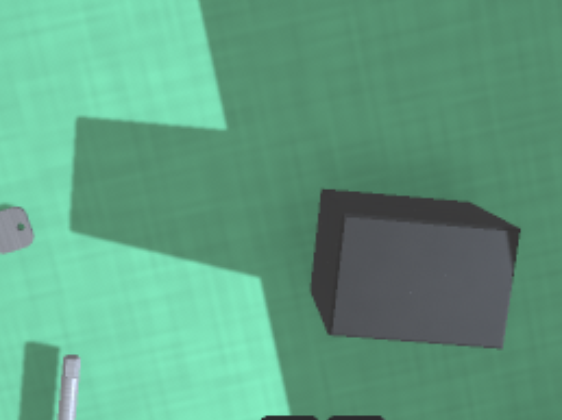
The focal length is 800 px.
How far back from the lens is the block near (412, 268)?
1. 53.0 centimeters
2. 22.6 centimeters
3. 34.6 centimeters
3
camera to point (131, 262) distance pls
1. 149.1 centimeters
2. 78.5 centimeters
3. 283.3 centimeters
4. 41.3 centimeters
4
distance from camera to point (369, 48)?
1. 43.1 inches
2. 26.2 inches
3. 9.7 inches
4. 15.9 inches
4
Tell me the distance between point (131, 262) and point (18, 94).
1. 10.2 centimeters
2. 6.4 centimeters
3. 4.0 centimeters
1
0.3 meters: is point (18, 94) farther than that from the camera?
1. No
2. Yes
2
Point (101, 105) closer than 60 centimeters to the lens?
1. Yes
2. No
1
